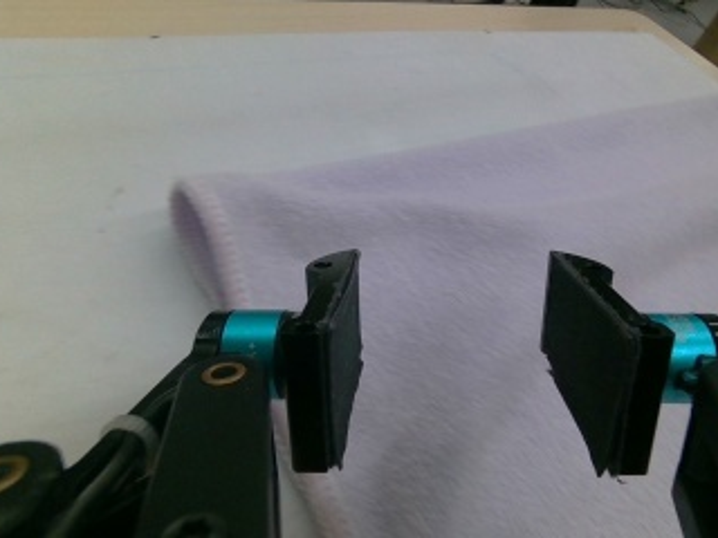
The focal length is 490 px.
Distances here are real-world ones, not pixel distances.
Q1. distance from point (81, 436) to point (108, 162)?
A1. ~9.4 centimeters

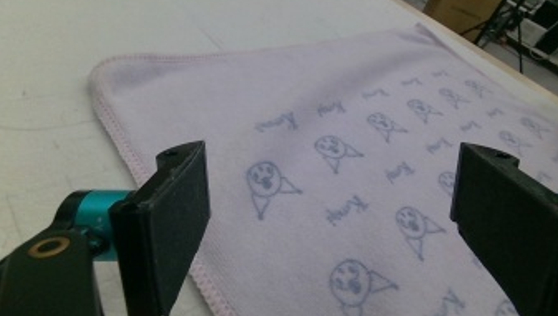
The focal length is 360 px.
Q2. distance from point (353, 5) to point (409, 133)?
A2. ~23.7 centimeters

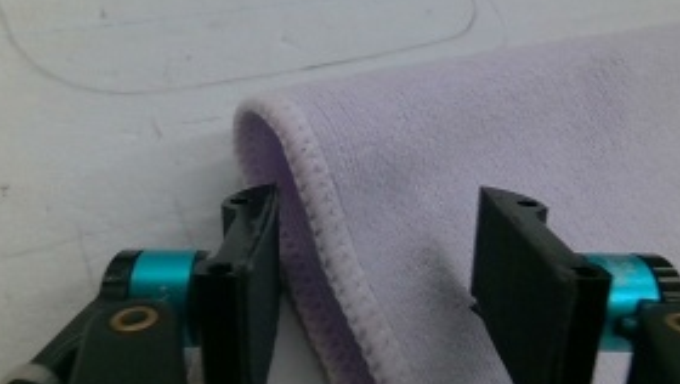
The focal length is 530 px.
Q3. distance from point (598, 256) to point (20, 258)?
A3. ~10.0 centimeters

